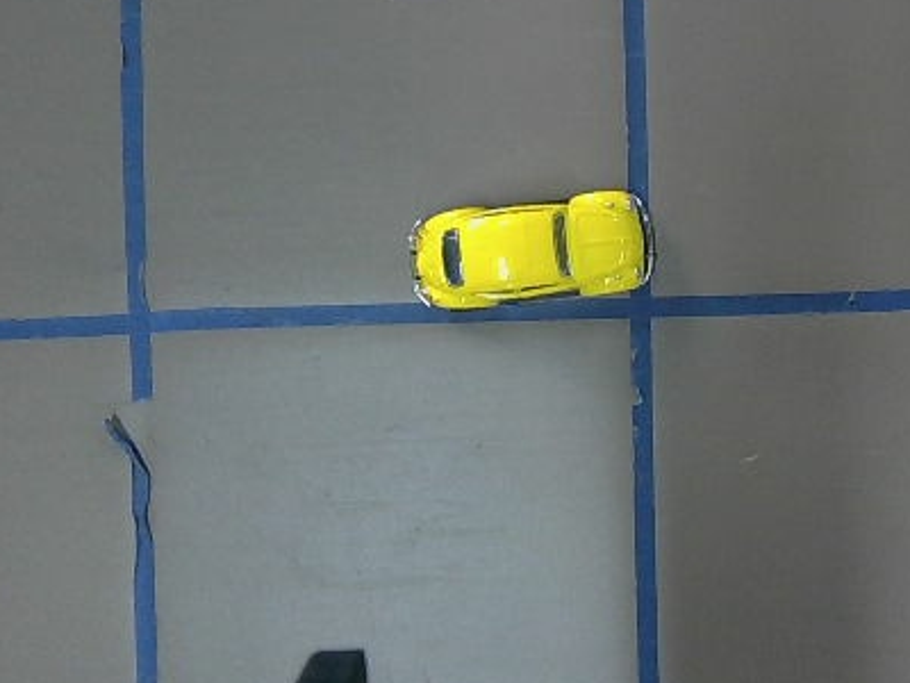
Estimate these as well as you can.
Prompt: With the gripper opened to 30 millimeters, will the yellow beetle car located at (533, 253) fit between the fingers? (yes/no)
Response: No.

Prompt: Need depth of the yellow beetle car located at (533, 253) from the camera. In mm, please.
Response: 468 millimeters.

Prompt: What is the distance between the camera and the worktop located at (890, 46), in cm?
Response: 50.6 centimeters.

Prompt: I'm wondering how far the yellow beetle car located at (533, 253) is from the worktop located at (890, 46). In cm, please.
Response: 20.1 centimeters.

